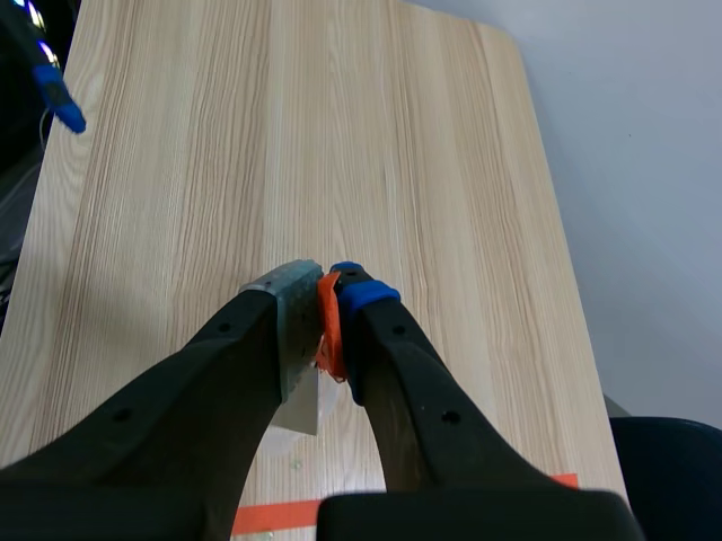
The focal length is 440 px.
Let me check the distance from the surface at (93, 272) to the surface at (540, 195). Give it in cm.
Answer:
About 54.5 cm.
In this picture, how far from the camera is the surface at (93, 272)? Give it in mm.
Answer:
About 388 mm.
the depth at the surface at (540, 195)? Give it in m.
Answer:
About 0.613 m.
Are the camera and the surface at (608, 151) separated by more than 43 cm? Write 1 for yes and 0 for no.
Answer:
1
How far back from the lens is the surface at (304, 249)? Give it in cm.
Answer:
About 46.5 cm.
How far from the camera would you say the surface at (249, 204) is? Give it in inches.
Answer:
About 18.2 in.
